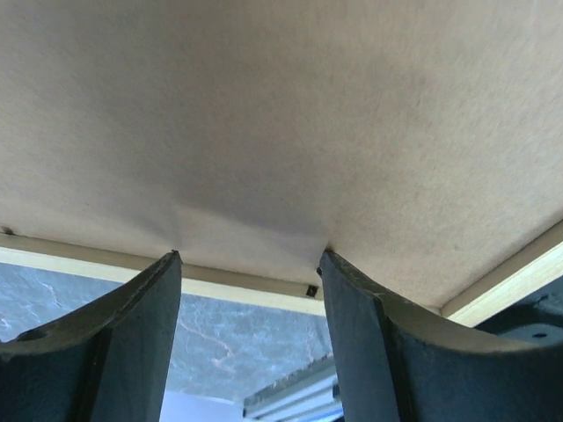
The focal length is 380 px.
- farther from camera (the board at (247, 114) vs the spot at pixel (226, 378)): spot at pixel (226, 378)
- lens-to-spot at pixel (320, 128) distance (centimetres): 10.1
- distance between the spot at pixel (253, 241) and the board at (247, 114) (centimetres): 5.9
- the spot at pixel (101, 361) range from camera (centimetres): 6.8
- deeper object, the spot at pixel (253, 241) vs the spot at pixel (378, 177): spot at pixel (253, 241)
